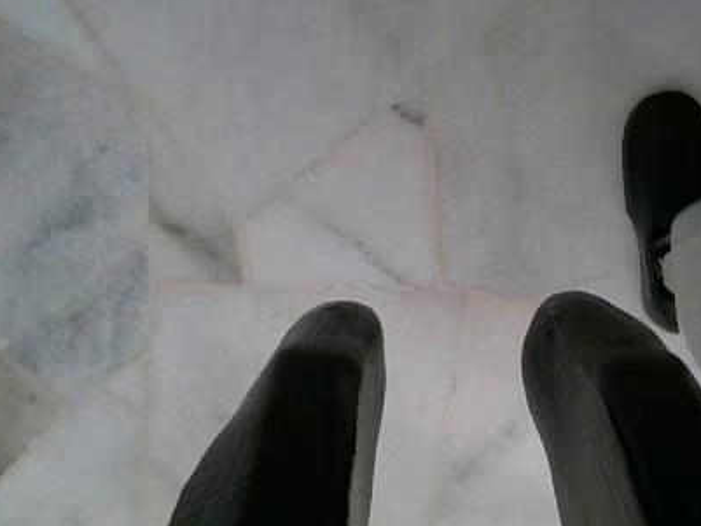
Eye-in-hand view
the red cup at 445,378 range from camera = not found
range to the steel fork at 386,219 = no steel fork visible
spatial distance the surface at 147,243 to the surface at 362,179 = 237 millimeters
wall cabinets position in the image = not in this picture
the surface at 423,282 depth estimate = 664 millimeters
true distance the surface at 455,493 to the pale floor tiles at 105,124 = 503 millimeters
